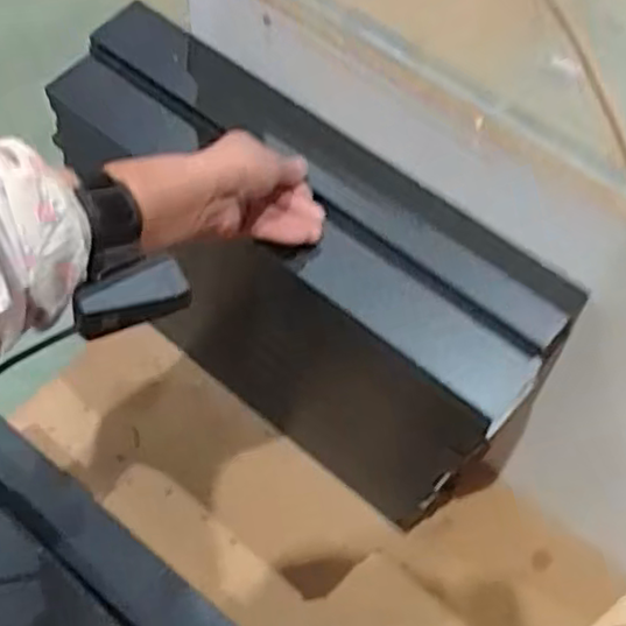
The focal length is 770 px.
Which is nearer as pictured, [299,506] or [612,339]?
[612,339]

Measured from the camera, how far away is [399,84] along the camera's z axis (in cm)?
60.0

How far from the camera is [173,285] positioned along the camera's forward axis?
0.465 meters

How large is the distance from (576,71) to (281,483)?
183.3cm

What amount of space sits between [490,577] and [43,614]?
461 millimetres

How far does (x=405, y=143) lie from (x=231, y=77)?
16.1 centimetres

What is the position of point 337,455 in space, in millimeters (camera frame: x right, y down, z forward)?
(25, 151, 813)

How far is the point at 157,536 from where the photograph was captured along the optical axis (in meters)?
0.767

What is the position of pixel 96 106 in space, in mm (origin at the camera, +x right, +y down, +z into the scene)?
(-190, -178, 680)

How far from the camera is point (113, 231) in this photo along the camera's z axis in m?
0.462

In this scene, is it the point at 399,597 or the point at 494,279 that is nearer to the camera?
the point at 494,279

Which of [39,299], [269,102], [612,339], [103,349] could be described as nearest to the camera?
[39,299]

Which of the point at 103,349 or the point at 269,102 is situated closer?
the point at 269,102

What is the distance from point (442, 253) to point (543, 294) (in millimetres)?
79

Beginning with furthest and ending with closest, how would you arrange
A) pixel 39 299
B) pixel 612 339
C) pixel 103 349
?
pixel 103 349 → pixel 612 339 → pixel 39 299

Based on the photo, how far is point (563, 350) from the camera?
0.621m

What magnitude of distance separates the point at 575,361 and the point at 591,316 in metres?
0.042

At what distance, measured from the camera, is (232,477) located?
0.807 meters

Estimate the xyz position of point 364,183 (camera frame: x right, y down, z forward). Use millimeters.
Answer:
(38, -100, 637)

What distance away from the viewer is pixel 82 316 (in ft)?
1.455

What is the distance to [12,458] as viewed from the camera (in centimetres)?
68.4

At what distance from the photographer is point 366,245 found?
2.033 ft

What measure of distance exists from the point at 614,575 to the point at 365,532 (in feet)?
0.805
